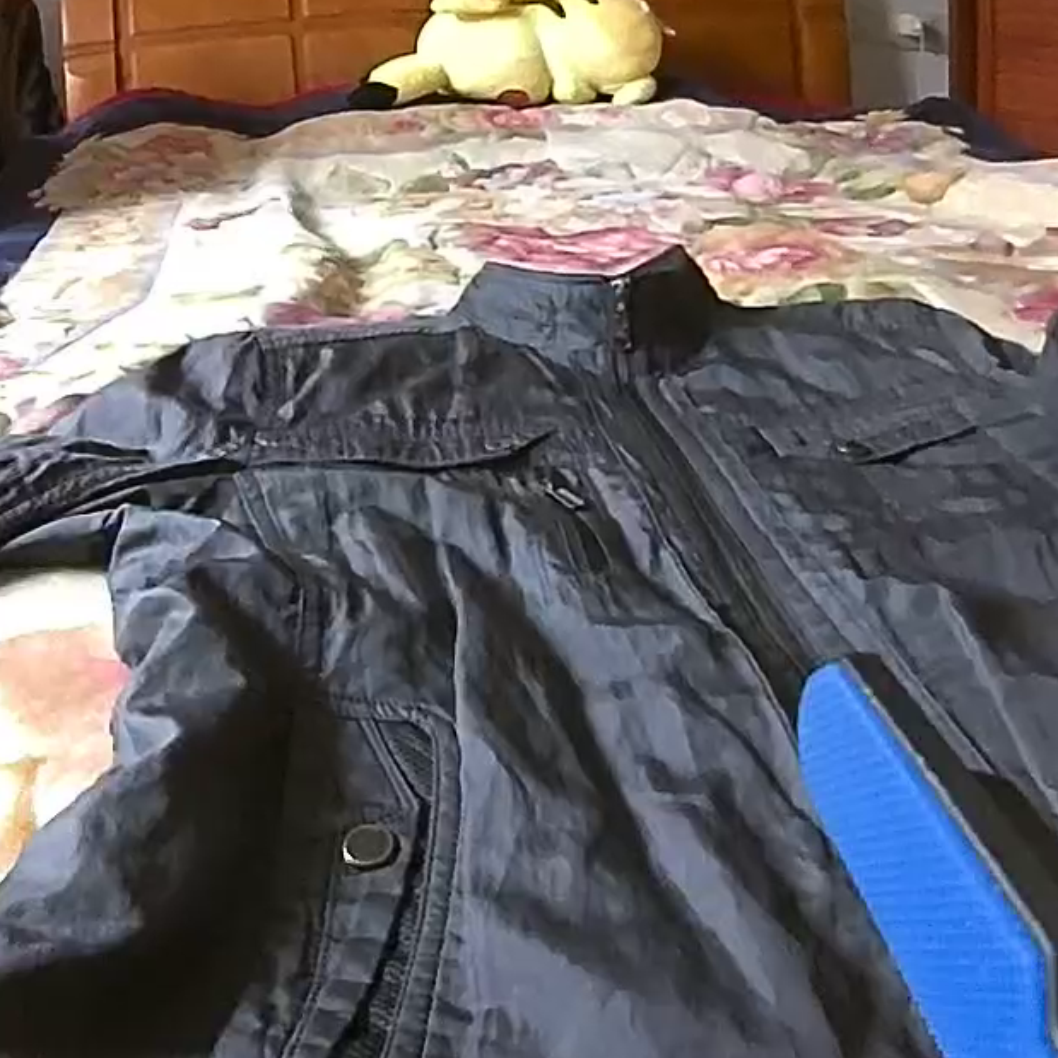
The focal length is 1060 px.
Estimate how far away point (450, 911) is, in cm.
22.6
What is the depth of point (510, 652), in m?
0.32
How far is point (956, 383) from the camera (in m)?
0.51
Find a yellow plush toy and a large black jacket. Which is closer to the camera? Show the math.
Yellow plush toy: at (530, 38), depth ≈ 153.5 cm
Large black jacket: at (445, 1026), depth ≈ 19.0 cm
Compare the depths: 19.0 < 153.5
Answer: large black jacket
